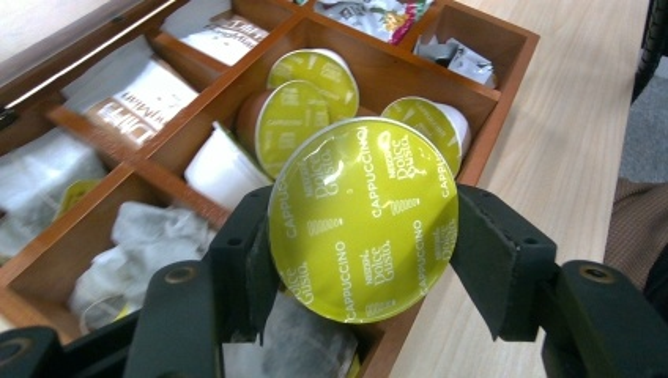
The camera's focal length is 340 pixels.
**60 cm — is pixel <359, 111> closer than that to the camera? (Y/N)**
Y

**Order pixel <200, 111> and pixel <183, 22> by distance to the camera: which is closest?**
pixel <200, 111>

**Find the depth of pixel <268, 131>.**
approximately 16.4 cm

